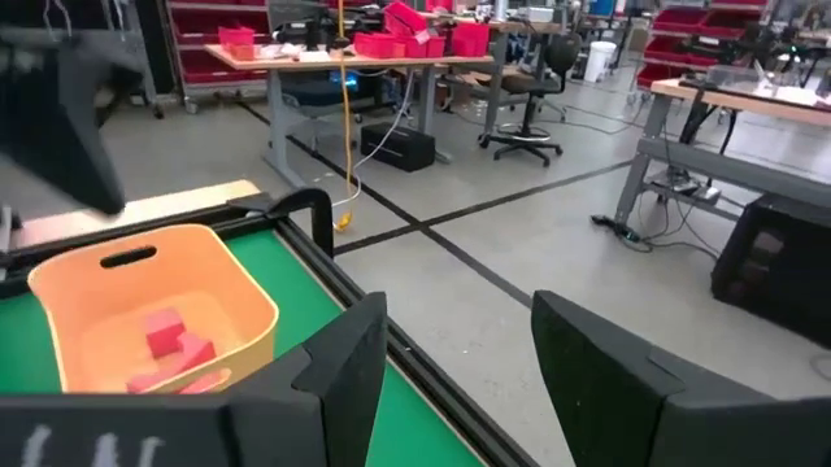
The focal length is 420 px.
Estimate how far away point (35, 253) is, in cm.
44.8
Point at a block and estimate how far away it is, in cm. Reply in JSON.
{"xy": [162, 323], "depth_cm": 36.7}
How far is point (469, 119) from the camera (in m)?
4.195
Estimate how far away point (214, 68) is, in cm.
401.3
